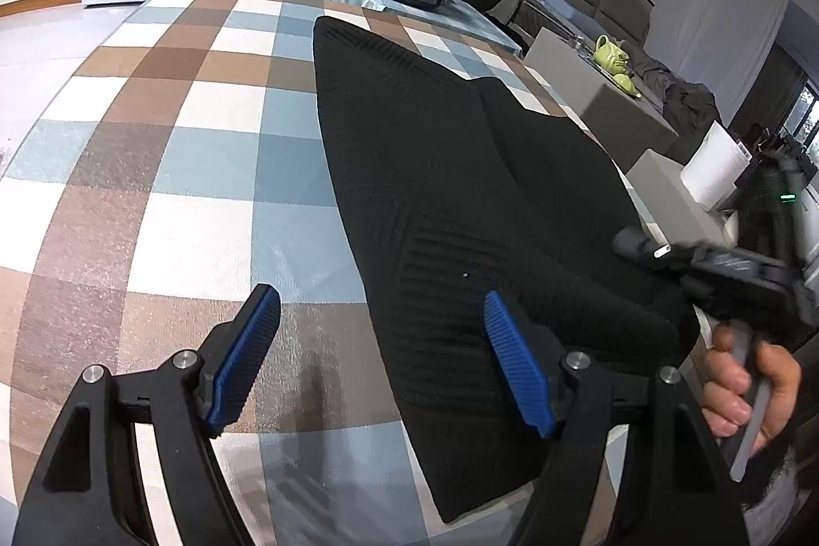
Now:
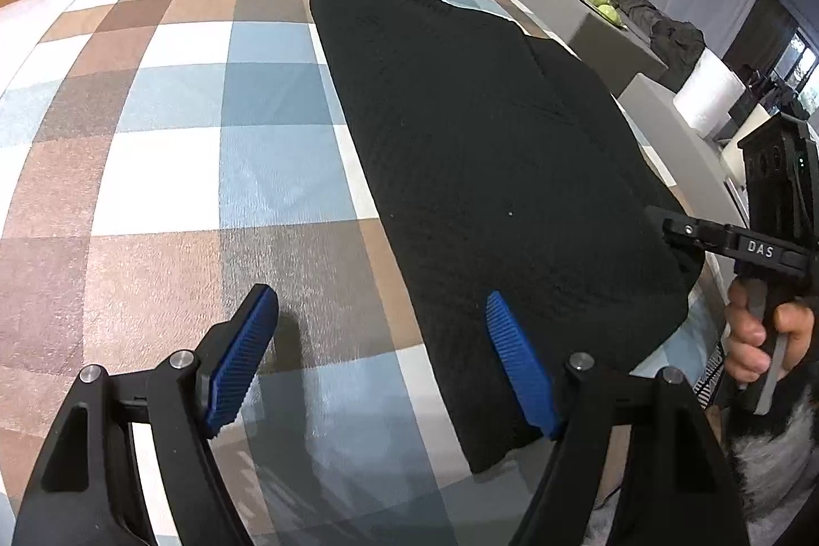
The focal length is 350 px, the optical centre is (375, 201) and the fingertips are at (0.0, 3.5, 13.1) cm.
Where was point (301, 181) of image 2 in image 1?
[327, 264]
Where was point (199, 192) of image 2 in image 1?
[231, 264]
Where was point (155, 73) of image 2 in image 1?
[191, 134]
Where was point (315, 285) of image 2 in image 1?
[335, 360]
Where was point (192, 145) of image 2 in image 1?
[226, 217]
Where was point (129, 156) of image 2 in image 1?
[165, 218]
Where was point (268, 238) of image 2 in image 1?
[294, 315]
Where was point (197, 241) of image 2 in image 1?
[229, 310]
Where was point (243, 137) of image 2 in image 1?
[274, 214]
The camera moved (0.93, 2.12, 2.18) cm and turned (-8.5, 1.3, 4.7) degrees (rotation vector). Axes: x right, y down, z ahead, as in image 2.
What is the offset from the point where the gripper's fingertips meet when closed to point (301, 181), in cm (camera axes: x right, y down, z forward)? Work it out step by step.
Match in image 1: (327, 264)
Lens distortion: small
Without the rotation = (327, 264) rotated by (8.5, -1.3, -4.7) degrees = (323, 216)
Disparity in y = 216 - 181 = 35 px
Pixels from centre = 216 - 201 = 15 px
Depth = (focal length * move down - pixels from centre * move ahead) / disparity = (350 * 2.12 - 15 * 2.18) / 35 = (742 - 32.7) / 35 = 709.3 / 35 = 20.3 cm
Right of the camera = (x - centre x) * depth / focal length = (301 - 375) * 20.3 / 350 = -4.3 cm
Down from the camera = (y - centre y) * depth / focal length = (181 - 201) * 20.3 / 350 = -1.2 cm
From the fingertips = (right, down, depth) - fingertips = (-4.3, -1.2, 20.3) - (0.0, 3.5, 13.1) = (-4.3, -4.7, 7.2) cm
Would the fingertips close on that exact spot? no
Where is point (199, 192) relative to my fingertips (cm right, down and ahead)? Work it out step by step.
Match in image 1: (231, 264)
Lens distortion: too large to triangulate
Depth by eye ~ 17.8 cm
Right of the camera ~ -9.9 cm
Down from the camera ~ -0.5 cm
From the fingertips = (right, down, depth) - fingertips = (-9.9, -0.5, 17.8) - (0.0, 3.5, 13.1) = (-9.9, -4.0, 4.7) cm
Would the fingertips close on that exact spot? no
